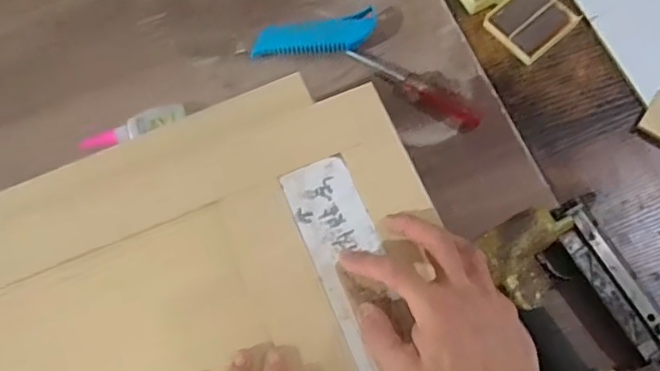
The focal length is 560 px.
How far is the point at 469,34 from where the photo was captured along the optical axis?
23.17 inches

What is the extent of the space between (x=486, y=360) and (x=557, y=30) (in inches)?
14.67

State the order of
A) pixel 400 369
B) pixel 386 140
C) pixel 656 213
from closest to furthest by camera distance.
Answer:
1. pixel 400 369
2. pixel 386 140
3. pixel 656 213

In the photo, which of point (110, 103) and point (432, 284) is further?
point (110, 103)

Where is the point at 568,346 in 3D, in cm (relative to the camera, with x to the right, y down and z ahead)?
(19.2, 12.9, 44.1)

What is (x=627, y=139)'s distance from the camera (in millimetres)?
538

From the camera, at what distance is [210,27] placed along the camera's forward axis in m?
0.593

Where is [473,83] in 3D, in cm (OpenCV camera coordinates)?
(14.5, -10.3, 56.6)

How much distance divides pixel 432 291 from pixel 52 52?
0.476 metres

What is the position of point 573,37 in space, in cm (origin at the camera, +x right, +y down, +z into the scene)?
(24.5, -14.8, 56.9)

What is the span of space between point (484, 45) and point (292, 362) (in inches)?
14.85

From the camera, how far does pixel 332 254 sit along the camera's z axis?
1.429ft

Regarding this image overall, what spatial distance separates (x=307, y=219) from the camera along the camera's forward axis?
0.446 meters

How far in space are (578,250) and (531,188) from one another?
0.254 feet

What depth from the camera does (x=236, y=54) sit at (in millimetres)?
582

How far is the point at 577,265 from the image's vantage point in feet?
1.566

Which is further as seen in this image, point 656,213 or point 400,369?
point 656,213

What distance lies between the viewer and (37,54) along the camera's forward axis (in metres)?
0.596

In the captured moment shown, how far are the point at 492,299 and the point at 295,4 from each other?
0.371m

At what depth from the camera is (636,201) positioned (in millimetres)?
513

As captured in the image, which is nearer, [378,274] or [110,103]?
[378,274]

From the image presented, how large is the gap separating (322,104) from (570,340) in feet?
0.931

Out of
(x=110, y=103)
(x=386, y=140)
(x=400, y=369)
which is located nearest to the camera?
(x=400, y=369)
